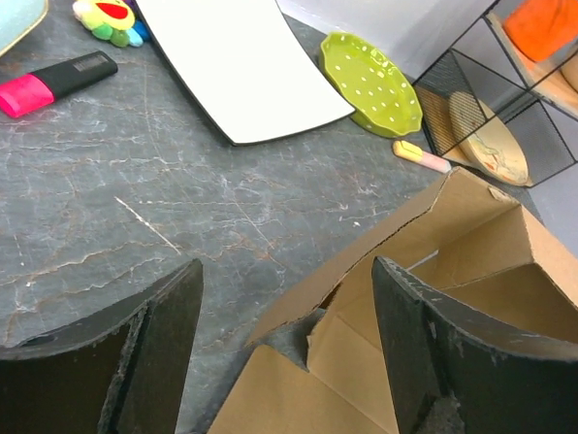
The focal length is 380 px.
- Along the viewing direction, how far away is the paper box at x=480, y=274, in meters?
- 0.220 m
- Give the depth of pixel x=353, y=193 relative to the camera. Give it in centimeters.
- 45.6 cm
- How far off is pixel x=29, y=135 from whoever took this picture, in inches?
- 11.2 in
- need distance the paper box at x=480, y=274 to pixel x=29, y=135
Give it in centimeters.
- 32.8 cm
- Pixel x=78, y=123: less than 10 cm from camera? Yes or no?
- no
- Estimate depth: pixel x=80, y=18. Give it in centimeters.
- 34.8 cm
